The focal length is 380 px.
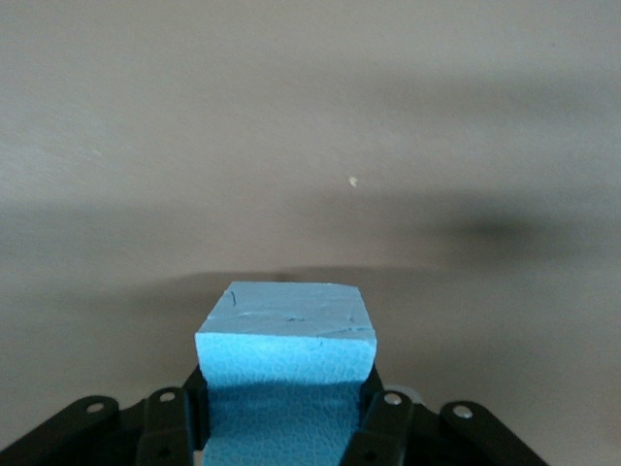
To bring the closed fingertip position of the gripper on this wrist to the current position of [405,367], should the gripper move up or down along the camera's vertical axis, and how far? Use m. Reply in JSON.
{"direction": "down", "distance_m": 0.027}

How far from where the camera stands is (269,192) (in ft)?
0.742

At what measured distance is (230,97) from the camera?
8.51 inches

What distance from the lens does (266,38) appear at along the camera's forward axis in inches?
8.45

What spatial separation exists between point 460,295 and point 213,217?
171mm

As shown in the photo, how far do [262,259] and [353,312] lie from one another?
0.313 ft

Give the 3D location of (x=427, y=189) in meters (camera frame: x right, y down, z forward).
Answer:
(0.074, -0.031, 0.243)

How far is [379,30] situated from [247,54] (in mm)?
81

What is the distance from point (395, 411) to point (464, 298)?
168mm

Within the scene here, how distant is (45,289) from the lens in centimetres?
21.2

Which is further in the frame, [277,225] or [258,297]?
[277,225]

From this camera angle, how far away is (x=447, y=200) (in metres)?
0.246

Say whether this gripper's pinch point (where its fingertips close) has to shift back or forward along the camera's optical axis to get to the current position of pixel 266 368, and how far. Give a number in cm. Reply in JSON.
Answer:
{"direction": "back", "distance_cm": 3.8}

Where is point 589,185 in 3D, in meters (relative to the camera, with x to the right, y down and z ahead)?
(0.195, -0.036, 0.263)

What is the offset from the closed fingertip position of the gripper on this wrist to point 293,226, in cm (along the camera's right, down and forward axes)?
(-0.2, -6.9, 6.7)

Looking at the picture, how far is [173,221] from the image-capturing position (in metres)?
0.220

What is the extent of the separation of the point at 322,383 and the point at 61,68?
0.689 feet

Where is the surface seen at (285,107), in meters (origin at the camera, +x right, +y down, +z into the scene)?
(-0.016, -0.077, 0.221)

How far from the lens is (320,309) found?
150 millimetres

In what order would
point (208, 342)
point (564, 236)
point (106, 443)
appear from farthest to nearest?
1. point (564, 236)
2. point (208, 342)
3. point (106, 443)

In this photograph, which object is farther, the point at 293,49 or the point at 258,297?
the point at 293,49

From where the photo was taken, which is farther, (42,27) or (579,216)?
(579,216)

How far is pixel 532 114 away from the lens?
249 mm

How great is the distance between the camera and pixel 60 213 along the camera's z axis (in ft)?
0.685

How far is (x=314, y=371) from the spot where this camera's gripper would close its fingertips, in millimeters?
42

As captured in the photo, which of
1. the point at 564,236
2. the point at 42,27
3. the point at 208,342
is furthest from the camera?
the point at 564,236

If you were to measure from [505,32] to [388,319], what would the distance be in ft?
0.656
